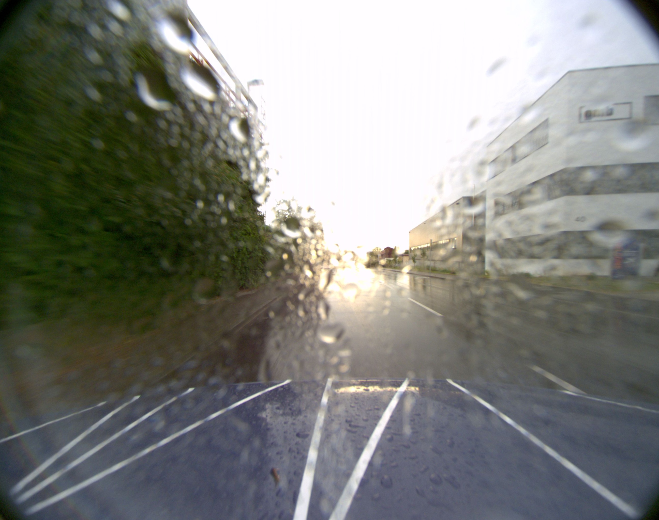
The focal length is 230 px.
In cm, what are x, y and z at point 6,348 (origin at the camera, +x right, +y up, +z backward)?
(-398, -106, -284)

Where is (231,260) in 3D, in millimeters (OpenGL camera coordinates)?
(-3764, 68, -8760)

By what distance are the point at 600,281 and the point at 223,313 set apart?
57.0 ft

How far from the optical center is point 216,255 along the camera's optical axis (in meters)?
7.89

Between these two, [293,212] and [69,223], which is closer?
[69,223]

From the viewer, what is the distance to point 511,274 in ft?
49.9

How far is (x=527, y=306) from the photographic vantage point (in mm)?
16809

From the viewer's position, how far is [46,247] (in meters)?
3.39

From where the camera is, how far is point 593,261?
13.3m

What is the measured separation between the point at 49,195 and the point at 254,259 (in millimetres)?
7355

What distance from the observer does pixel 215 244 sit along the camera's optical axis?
657 cm

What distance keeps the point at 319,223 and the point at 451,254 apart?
2254cm

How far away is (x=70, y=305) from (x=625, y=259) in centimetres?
1896

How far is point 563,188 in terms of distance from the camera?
13.7m

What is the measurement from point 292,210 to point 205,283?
2745 centimetres

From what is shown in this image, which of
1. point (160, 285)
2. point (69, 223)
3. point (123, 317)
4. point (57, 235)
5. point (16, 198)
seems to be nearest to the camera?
point (16, 198)

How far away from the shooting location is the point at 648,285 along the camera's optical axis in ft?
32.2

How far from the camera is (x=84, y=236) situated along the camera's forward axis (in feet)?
11.6

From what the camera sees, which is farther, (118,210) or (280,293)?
(280,293)

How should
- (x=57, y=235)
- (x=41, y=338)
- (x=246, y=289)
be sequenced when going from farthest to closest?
(x=246, y=289) > (x=57, y=235) > (x=41, y=338)

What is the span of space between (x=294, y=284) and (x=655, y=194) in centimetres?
2118

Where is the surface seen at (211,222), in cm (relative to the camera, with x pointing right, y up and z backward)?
(-264, 89, -512)

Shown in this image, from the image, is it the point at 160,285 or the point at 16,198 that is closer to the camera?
the point at 16,198
